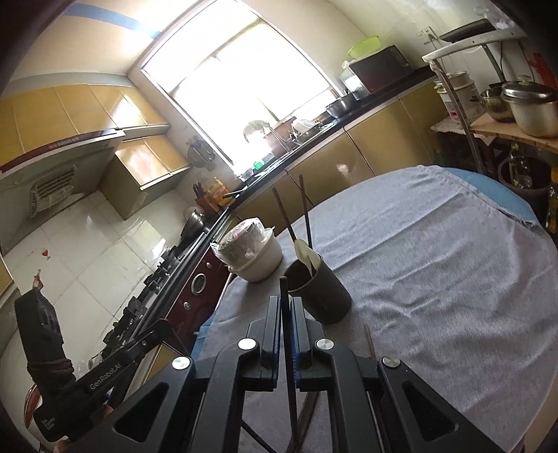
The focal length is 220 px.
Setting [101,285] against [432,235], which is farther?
[101,285]

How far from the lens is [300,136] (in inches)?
51.03

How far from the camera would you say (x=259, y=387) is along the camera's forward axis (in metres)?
0.066

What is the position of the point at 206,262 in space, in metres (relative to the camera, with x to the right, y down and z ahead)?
(-0.329, 0.071, 0.885)

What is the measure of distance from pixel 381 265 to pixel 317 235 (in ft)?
0.903

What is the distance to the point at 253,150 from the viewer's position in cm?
172.6

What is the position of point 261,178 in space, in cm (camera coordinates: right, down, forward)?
(-13.2, -41.5, 126.9)

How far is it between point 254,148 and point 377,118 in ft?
3.541

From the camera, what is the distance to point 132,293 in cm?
101.2

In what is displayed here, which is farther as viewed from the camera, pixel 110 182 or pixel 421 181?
pixel 110 182

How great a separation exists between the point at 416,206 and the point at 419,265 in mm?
169

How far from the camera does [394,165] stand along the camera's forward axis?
1103mm

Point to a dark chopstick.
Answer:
(284, 289)

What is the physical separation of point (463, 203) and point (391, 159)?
37.78 inches

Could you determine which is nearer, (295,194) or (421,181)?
(421,181)

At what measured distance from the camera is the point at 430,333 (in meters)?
0.204

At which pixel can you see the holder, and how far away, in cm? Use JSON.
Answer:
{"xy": [324, 296], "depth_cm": 31.1}

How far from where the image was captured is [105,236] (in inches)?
39.74

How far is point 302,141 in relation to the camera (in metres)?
1.315
